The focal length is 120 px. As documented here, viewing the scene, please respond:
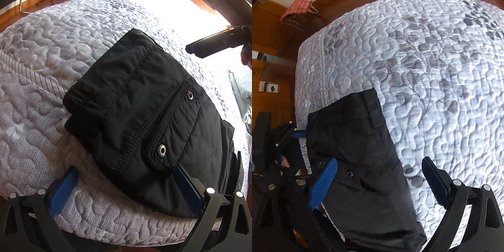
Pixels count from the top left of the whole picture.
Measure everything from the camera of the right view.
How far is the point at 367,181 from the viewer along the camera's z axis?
174 mm

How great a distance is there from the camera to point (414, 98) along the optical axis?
0.174 meters

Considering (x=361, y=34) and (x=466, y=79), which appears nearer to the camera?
(x=466, y=79)

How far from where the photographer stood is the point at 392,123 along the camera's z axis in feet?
0.618

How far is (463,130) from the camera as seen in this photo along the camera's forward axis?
15.4 centimetres

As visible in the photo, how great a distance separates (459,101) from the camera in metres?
0.152

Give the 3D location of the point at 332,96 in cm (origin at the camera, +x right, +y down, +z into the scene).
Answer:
(-9.2, -6.1, 22.7)

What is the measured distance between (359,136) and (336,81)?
13.4 centimetres

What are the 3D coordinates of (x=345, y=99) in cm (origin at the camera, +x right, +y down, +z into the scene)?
(-5.1, -4.1, 17.9)

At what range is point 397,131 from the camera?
185 millimetres

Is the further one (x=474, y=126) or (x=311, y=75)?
(x=311, y=75)

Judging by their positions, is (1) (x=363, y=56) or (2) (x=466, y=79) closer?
(2) (x=466, y=79)

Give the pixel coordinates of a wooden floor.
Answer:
[252, 101]

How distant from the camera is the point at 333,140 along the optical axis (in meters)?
0.191

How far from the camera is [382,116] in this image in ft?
0.556

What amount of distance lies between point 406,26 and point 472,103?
187 mm

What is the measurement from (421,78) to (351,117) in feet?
0.409

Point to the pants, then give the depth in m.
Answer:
(359, 164), 0.178 m

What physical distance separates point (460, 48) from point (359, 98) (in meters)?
0.202
